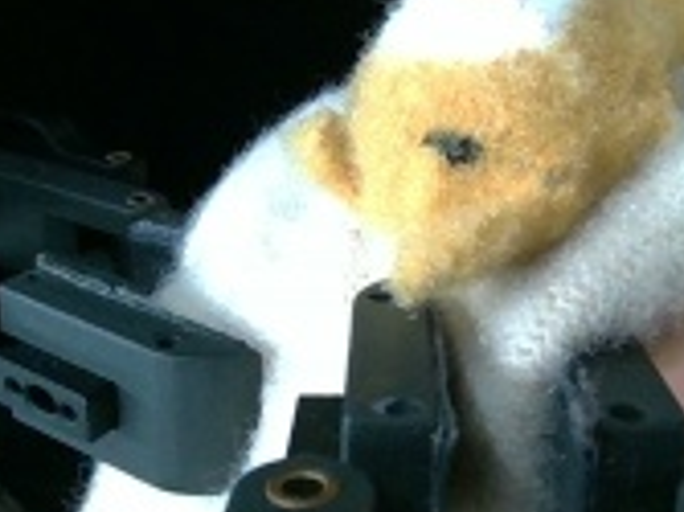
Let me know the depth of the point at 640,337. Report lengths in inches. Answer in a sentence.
I'd say 3.5 inches.
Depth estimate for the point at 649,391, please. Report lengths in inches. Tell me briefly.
About 3.1 inches.
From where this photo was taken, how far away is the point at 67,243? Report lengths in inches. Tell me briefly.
Around 6.9 inches.
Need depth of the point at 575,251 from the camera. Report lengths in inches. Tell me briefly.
About 3.4 inches from the camera.
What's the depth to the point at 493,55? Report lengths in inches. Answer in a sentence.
It's roughly 3.0 inches from the lens.
